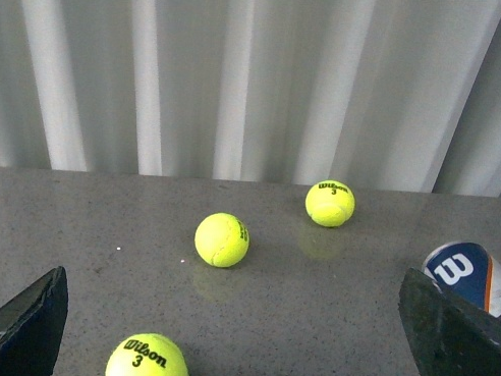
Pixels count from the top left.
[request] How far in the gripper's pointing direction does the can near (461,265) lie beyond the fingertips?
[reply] around 20.4 cm
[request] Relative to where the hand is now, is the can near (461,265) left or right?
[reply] right
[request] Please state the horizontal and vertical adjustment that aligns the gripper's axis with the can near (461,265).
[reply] 23.1 cm to the right and 16.1 cm down
